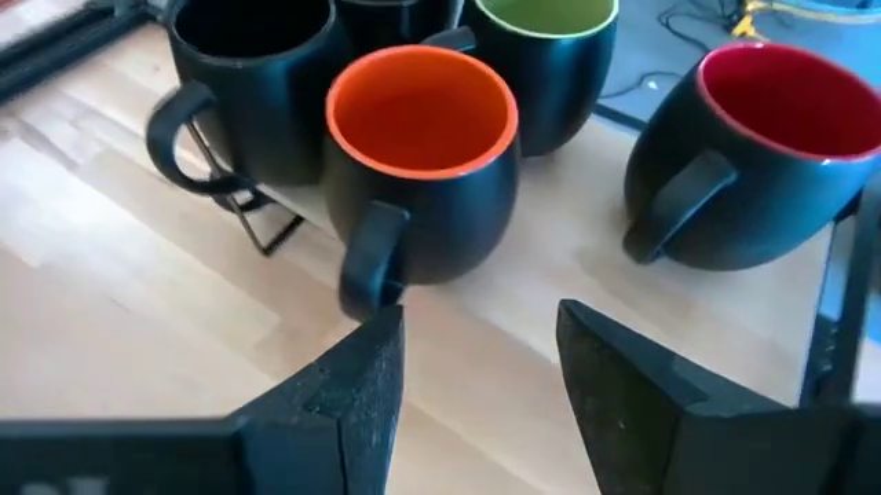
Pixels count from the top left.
If a cover slid in from the right edge of the image, would the orange-red-lined mug at x=423, y=149 be hidden after or before the handle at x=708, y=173? after
Of the two ends of the x-interval covering the orange-red-lined mug at x=423, y=149 and the handle, which, right or left, is set by the handle? right
Lit by the same flash from equal distance, which of the orange-red-lined mug at x=423, y=149 or the handle would block more of the light? the orange-red-lined mug
If the orange-red-lined mug at x=423, y=149 were laid flat and centered on top of the handle, would it overhang the edges? yes
